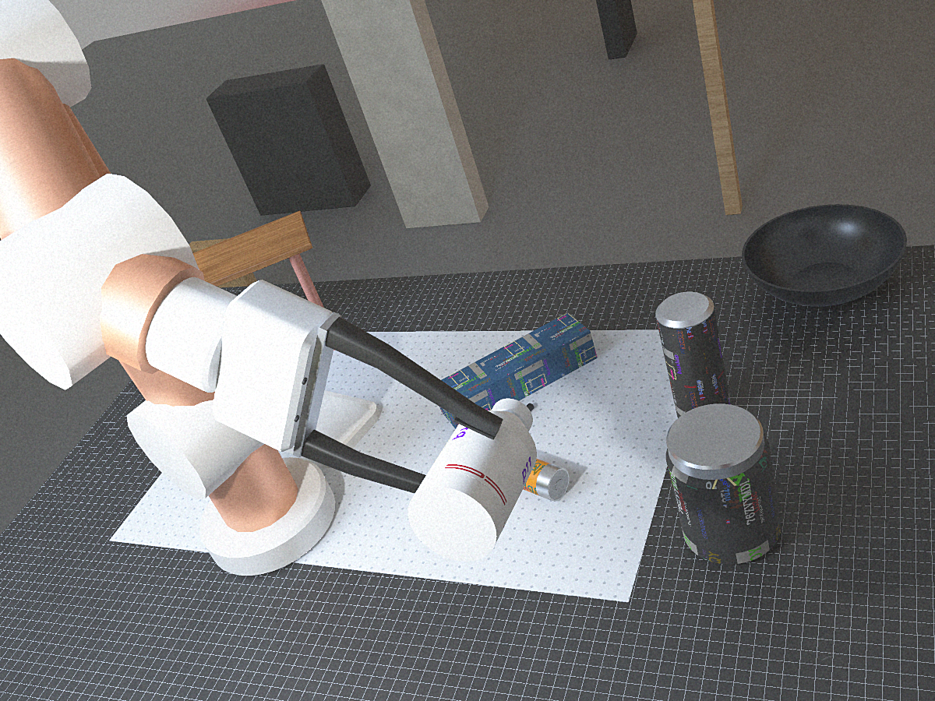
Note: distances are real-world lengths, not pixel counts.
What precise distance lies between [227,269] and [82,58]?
42.4cm

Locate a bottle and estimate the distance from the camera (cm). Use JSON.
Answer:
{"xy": [474, 486], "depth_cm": 59.2}

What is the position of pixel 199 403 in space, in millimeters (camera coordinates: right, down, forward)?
(-242, 47, 892)

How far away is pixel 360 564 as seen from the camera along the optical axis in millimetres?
951

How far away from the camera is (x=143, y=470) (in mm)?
1177

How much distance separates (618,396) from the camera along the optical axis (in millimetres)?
1038

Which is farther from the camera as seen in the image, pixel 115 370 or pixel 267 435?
pixel 115 370

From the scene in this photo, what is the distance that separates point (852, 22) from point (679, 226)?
4.368 feet

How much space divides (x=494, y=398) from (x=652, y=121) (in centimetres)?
246.9

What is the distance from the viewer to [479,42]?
14.512 ft

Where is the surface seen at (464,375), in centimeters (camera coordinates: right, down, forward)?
(-0.3, 2.7, 107.5)

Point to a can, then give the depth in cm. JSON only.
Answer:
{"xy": [692, 351], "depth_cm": 90.0}

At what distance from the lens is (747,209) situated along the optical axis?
271.8cm

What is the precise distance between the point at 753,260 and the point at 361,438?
482 mm

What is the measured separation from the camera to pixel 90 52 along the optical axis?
640.2 cm

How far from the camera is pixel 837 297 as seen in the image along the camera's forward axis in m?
1.01

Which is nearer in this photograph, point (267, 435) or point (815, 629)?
point (267, 435)

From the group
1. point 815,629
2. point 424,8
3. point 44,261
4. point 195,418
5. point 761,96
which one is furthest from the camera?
point 761,96

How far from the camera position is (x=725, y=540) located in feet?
2.64
